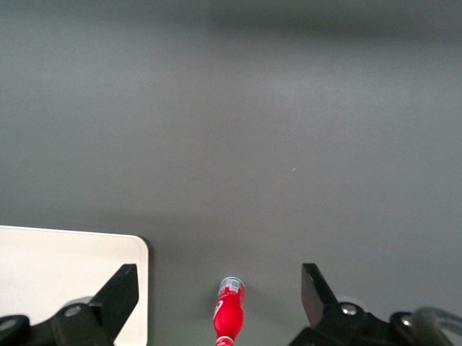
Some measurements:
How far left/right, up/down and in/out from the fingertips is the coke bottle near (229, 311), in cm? Move 0.1 centimeters right, 21.9 centimeters down and 28.7 centimeters forward.
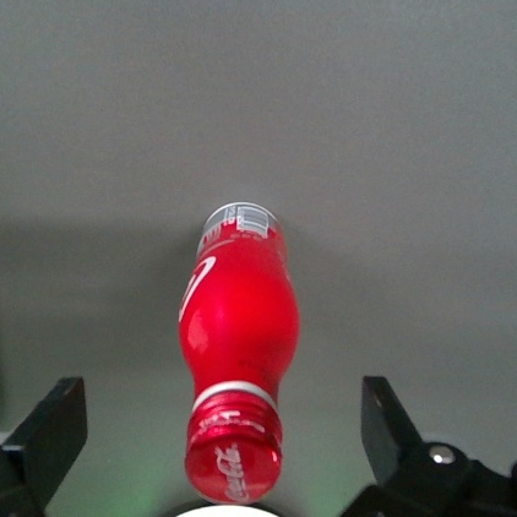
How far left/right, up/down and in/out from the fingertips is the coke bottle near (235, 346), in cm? Move 0.6 centimeters right, 1.1 centimeters up and 0.7 centimeters forward.
